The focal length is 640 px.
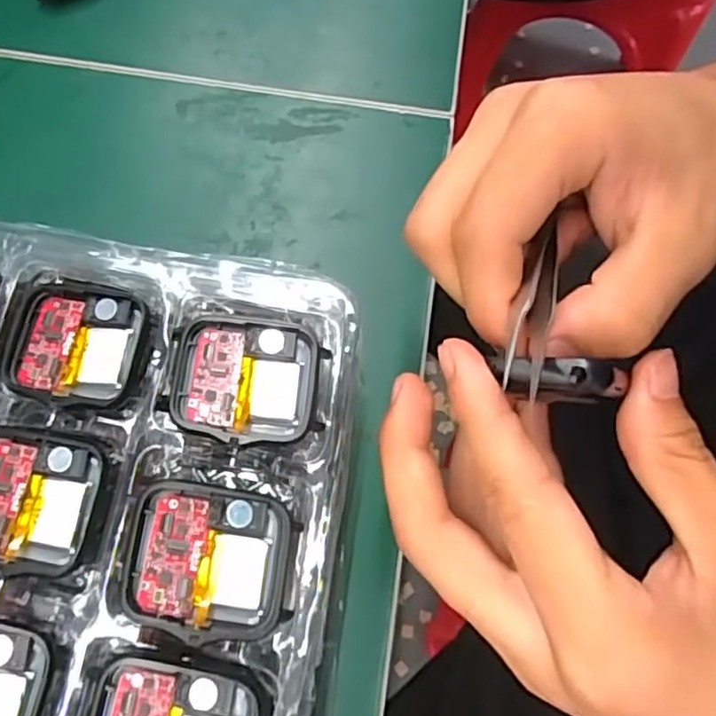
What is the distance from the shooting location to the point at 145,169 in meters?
0.315

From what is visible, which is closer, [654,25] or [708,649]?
[708,649]

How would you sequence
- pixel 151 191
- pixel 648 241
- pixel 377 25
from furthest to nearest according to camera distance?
1. pixel 377 25
2. pixel 151 191
3. pixel 648 241

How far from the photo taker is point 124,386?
19.0 centimetres

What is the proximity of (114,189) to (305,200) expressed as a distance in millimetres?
99

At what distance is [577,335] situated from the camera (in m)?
0.195

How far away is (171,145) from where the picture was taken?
0.319 meters

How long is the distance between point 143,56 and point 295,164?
11.0 centimetres

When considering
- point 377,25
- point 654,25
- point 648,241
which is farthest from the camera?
point 654,25

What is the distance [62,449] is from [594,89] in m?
0.186

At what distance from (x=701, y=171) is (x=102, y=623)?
0.210m

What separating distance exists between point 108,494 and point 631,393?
6.17 inches

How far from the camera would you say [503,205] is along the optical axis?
18.5 centimetres

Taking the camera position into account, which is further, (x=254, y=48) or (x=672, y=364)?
(x=254, y=48)

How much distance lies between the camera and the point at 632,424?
0.201m

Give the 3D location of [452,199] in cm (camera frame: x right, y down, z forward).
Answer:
(2.9, -5.1, 20.5)

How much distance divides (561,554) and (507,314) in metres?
0.065

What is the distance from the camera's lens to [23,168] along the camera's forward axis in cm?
30.6

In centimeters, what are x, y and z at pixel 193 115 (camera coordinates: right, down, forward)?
(-8.8, -13.0, 32.2)

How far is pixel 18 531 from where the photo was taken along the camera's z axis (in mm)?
177

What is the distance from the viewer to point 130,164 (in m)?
0.314

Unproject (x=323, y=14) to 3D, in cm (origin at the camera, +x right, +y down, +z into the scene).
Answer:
(-2.0, -19.8, 35.0)

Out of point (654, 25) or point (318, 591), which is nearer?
point (318, 591)
